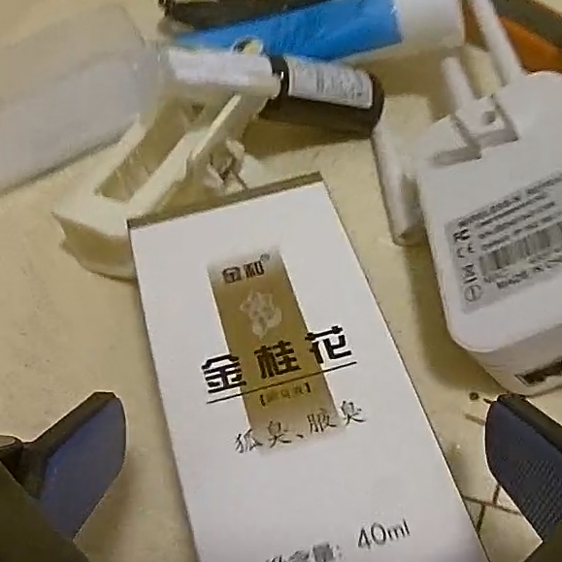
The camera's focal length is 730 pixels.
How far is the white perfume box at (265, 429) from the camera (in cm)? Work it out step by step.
Real span ≈ 5.6 cm
Edge pixels: (175, 454), (414, 390)
Span in pixels = √((414 − 175)² + (454 − 390)²) = 247 px
Distance = focal length × real span / span in pixels = 730 × 5.6 / 247 = 16.6 cm
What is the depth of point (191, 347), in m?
0.175
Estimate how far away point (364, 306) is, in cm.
18.0
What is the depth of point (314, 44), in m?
0.266
